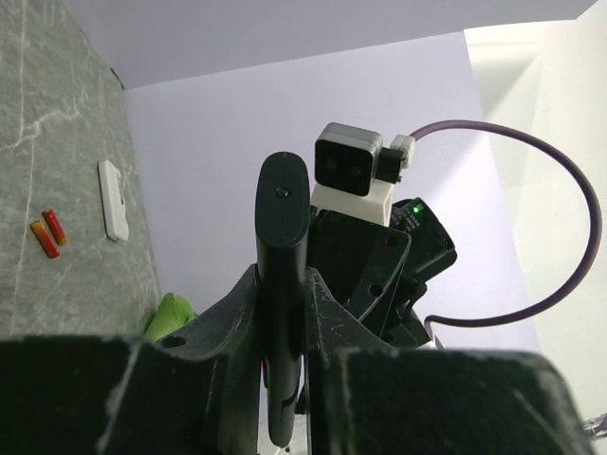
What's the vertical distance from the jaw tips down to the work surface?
I'd estimate 24 cm.
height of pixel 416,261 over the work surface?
Its height is 35 cm.
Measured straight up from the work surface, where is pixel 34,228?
Its height is 0 cm.
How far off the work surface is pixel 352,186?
Its height is 30 cm.
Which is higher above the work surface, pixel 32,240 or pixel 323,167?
It's pixel 323,167.
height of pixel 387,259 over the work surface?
It's 30 cm up.
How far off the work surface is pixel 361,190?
It's 31 cm up.
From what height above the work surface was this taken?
It's 23 cm up.
